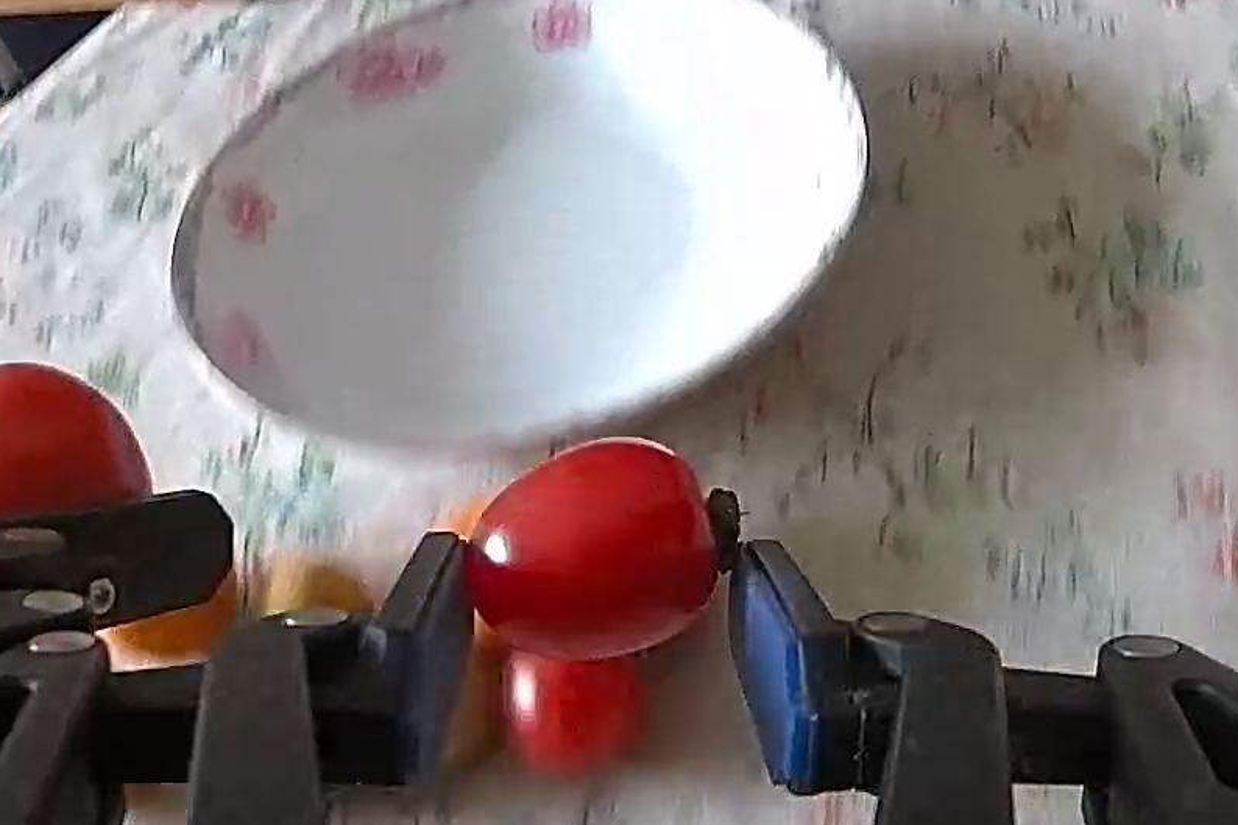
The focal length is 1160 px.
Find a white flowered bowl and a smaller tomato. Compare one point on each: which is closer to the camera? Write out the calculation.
White flowered bowl: pixel (519, 215), depth ≈ 32.4 cm
Smaller tomato: pixel (571, 715), depth ≈ 20.3 cm
Compare the depths: 20.3 < 32.4
Closer to the camera: smaller tomato
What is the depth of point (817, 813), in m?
0.197
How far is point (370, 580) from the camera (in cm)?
25.5
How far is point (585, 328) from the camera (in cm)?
28.9
